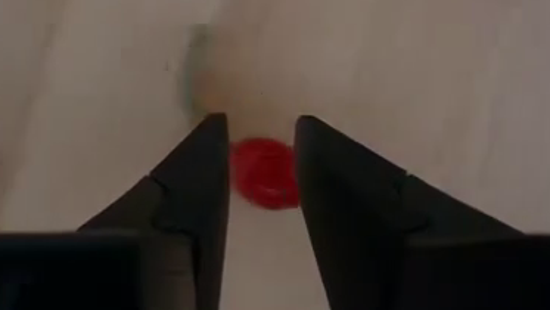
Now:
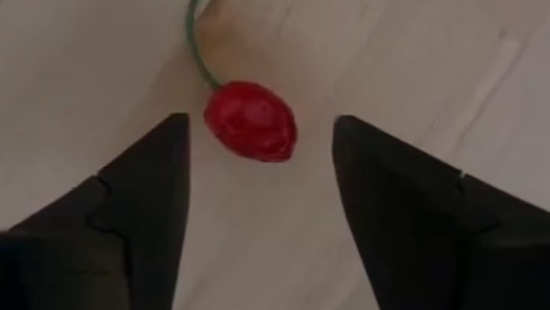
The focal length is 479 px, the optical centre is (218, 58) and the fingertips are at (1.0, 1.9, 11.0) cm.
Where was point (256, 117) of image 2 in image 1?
[266, 170]
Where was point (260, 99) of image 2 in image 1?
[265, 154]
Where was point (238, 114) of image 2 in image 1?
[248, 172]
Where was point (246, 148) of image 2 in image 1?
[266, 201]
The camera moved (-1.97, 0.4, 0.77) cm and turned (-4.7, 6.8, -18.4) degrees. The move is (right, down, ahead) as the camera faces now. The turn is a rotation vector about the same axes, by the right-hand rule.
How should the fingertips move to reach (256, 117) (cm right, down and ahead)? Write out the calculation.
Match in image 1: (266, 170)
Lens distortion: small
Without the rotation = (266, 170) rotated by (4.7, -6.8, 18.4) degrees = (179, 130)
Disparity in x = 179 - 256 = -77 px
Pixels from centre = 179 - 218 = -39 px
Depth = (focal length × move right - pixels from centre × move ahead) / disparity = (479 × (-1.97) - (-39) × 0.77) / (-77) = (-943.63 - (-30.03)) / (-77) = -913.6 / (-77) = 11.9 cm
Right of the camera = (x - centre x) × depth / focal length = (256 - 218) × 11.9 / 479 = 0.9 cm
Down from the camera = (y - centre y) × depth / focal length = (117 - 58) × 11.9 / 479 = 1.5 cm
From the fingertips = (right, down, depth) - fingertips = (0.9, 1.5, 11.9) - (1.0, 1.9, 11.0) = (-0.1, -0.4, 0.9) cm
Is that point where the fingertips would close? maybe
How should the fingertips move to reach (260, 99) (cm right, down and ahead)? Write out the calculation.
Match in image 1: (265, 154)
Lens distortion: small
Without the rotation = (265, 154) rotated by (4.7, -6.8, 18.4) degrees = (183, 115)
Disparity in x = 183 - 260 = -77 px
Pixels from centre = 183 - 218 = -35 px
Depth = (focal length × move right - pixels from centre × move ahead) / disparity = (479 × (-1.97) - (-35) × 0.77) / (-77) = (-943.63 - (-26.95)) / (-77) = -916.68 / (-77) = 11.9 cm
Right of the camera = (x - centre x) × depth / focal length = (260 - 218) × 11.9 / 479 = 1.0 cm
Down from the camera = (y - centre y) × depth / focal length = (99 - 58) × 11.9 / 479 = 1.0 cm
From the fingertips = (right, down, depth) - fingertips = (1.0, 1.0, 11.9) - (1.0, 1.9, 11.0) = (0.0, -0.9, 0.9) cm
Is that point where the fingertips would close? maybe
